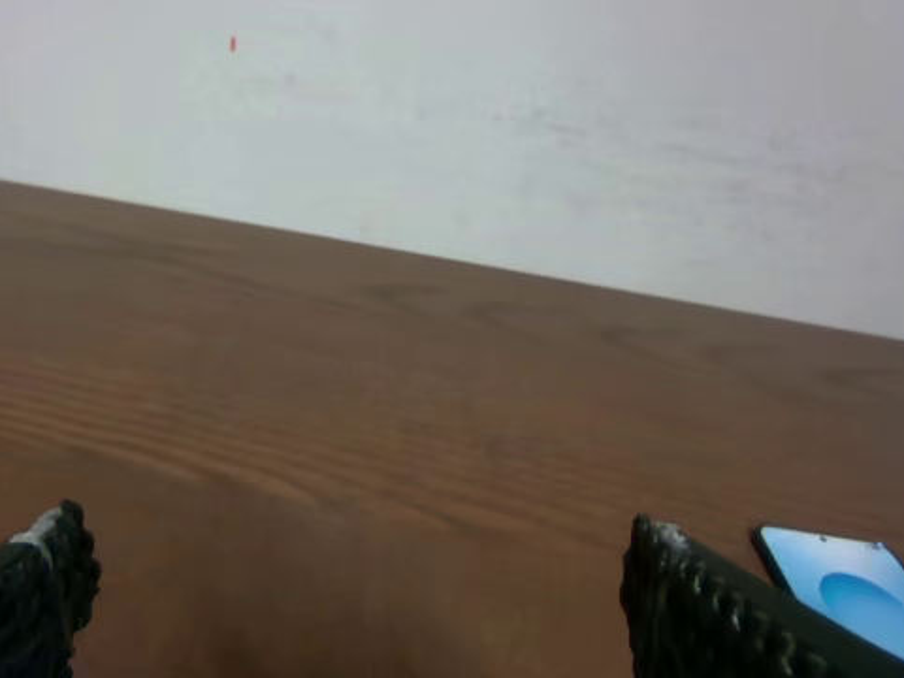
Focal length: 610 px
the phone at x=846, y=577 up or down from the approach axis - down
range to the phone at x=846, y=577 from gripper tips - 34.5 cm
